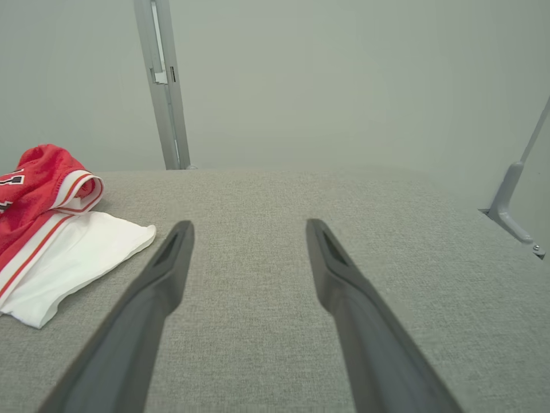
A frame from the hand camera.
**Is the spot at pixel column 5, row 147 or is the spot at pixel column 501, row 144 the farther one from the camera?**
As for the spot at pixel column 5, row 147 and the spot at pixel column 501, row 144, the farther away is the spot at pixel column 501, row 144.

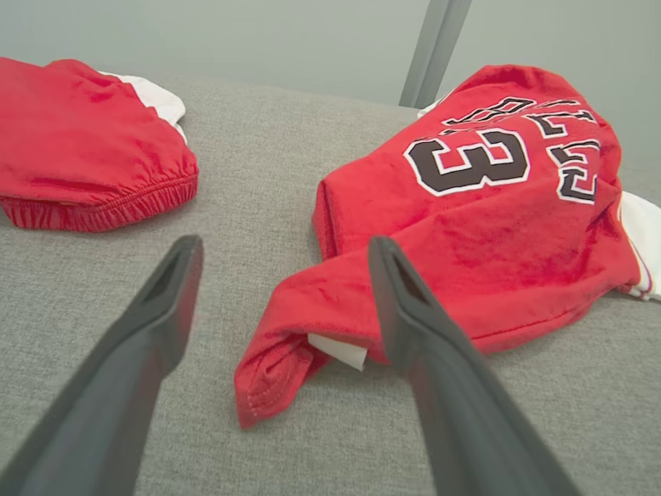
**Is the spot at pixel column 217, row 299 or is the spot at pixel column 346, row 62 the farther one from the camera?**
As for the spot at pixel column 217, row 299 and the spot at pixel column 346, row 62, the farther away is the spot at pixel column 346, row 62.

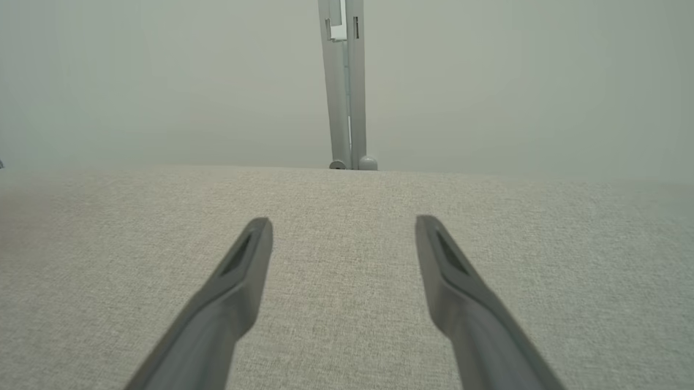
**Is the spot at pixel column 322, row 318 or is the spot at pixel column 85, row 25 the farther one from the camera?**
As for the spot at pixel column 322, row 318 and the spot at pixel column 85, row 25, the farther away is the spot at pixel column 85, row 25.

